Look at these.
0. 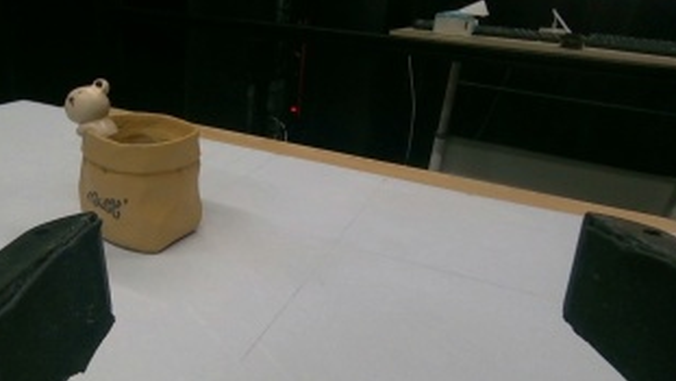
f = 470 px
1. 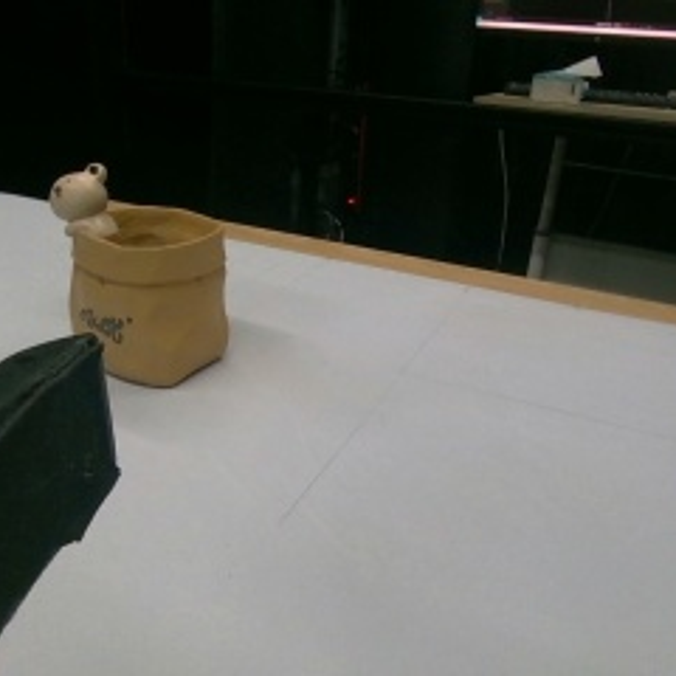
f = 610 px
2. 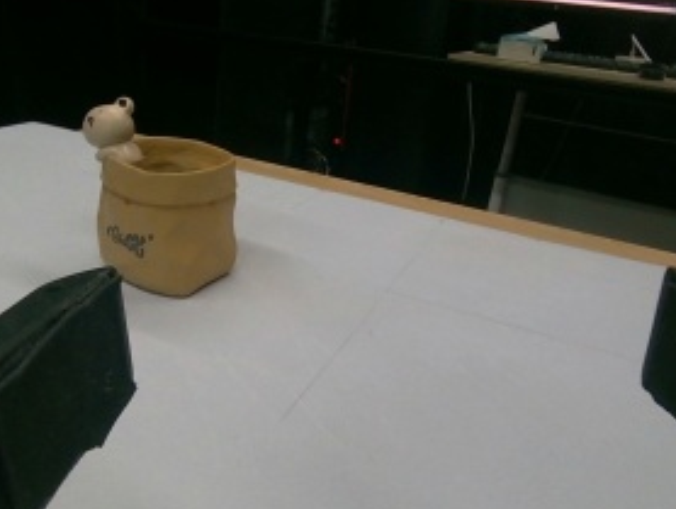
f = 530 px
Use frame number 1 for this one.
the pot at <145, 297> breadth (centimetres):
7.7
